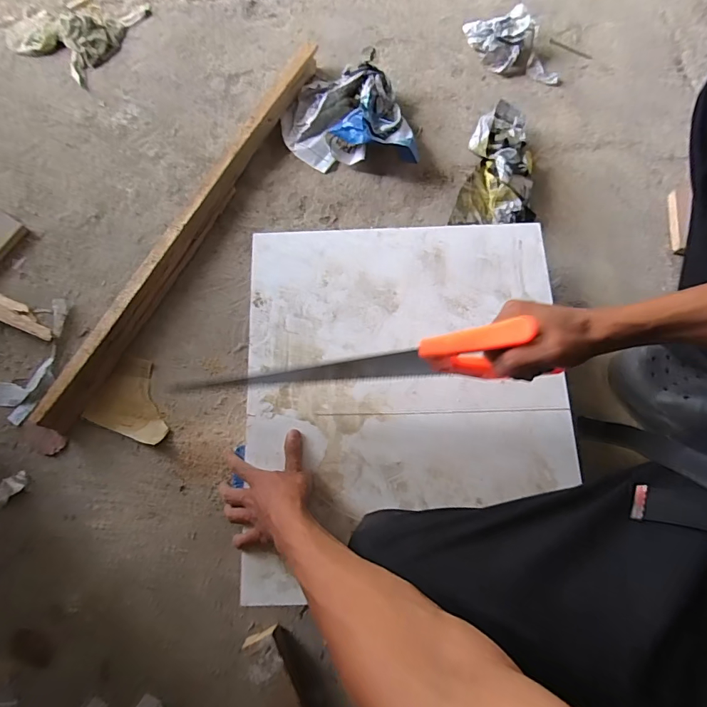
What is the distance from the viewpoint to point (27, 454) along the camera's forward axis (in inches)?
23.98

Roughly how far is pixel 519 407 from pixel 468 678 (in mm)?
374

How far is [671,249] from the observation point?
68.2cm

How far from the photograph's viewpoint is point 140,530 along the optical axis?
1.912 ft

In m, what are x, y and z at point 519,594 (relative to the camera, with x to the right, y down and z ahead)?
(0.137, 0.199, 0.332)

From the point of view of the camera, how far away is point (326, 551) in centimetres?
32.9

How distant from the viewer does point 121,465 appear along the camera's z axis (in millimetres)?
605

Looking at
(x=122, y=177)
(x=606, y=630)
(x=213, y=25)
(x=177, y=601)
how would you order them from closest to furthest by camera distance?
1. (x=606, y=630)
2. (x=177, y=601)
3. (x=122, y=177)
4. (x=213, y=25)

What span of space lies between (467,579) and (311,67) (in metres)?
0.873

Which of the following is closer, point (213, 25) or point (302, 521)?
point (302, 521)

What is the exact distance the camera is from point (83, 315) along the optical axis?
668mm

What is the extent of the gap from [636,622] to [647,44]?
3.375 ft

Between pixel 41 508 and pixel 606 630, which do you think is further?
pixel 41 508

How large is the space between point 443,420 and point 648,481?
226 mm

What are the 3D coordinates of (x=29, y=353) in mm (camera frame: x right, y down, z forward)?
(-527, 1, 657)

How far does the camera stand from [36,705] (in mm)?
528

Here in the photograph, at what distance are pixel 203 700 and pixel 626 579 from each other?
541 mm

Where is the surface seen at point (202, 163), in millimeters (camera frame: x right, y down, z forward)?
(-275, -347, 737)

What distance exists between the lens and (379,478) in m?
0.511

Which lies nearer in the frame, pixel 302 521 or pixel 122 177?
pixel 302 521

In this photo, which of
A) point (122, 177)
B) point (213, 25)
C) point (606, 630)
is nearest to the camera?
point (606, 630)

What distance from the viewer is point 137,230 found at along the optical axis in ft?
2.306

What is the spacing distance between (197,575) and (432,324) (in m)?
0.481
